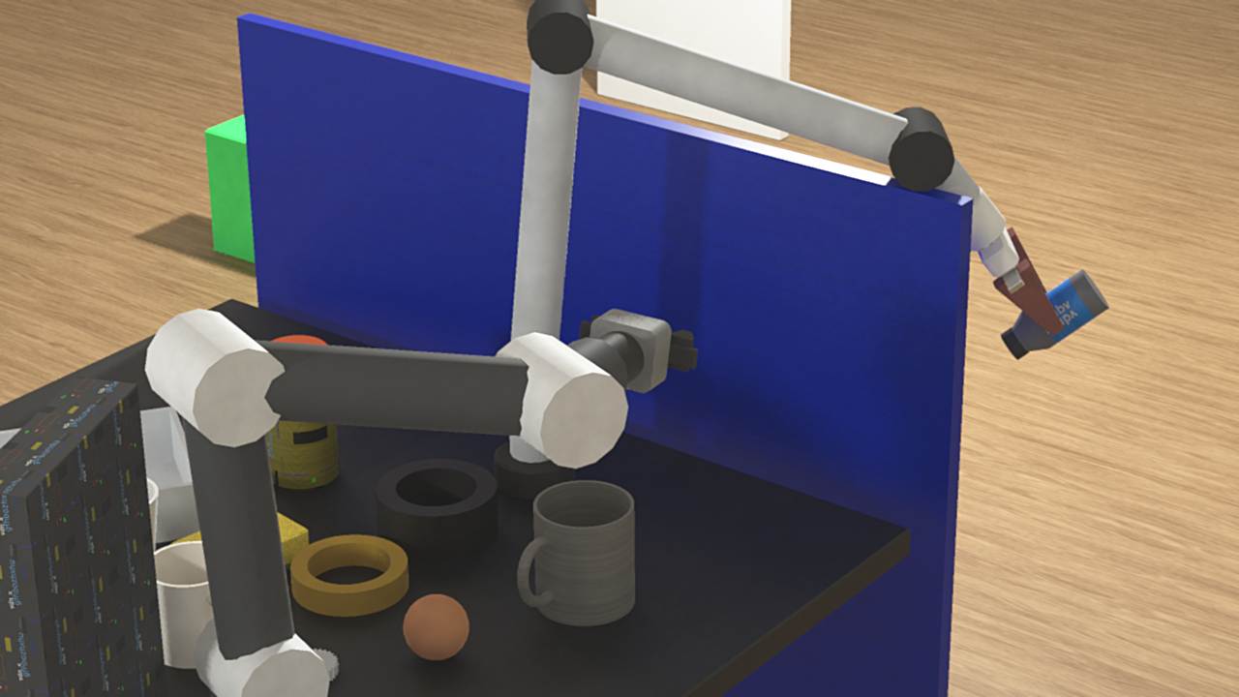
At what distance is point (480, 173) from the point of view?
2768 mm

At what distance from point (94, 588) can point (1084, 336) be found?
9.425 ft

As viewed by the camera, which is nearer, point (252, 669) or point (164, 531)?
point (252, 669)

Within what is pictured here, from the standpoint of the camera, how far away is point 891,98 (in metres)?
5.785

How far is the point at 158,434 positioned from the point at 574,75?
1.903 feet

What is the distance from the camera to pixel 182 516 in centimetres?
249.8

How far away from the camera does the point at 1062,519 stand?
408.1 centimetres

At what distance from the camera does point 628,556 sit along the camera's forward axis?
7.726 ft

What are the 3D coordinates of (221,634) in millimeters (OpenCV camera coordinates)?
(-311, 224, 2084)

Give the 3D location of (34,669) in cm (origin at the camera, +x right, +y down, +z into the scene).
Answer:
(-44.4, 24.3, 202.2)

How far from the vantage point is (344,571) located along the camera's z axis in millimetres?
2449

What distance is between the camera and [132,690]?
2178 millimetres

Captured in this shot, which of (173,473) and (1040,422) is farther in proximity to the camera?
(1040,422)

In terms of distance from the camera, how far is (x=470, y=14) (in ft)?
20.801

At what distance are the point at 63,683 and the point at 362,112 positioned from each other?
95.6cm

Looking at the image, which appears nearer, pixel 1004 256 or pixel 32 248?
pixel 1004 256

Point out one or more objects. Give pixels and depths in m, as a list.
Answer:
- mug (581, 554): 2.327 m
- bottle (1069, 309): 2.521 m

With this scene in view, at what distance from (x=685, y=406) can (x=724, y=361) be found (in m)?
0.079
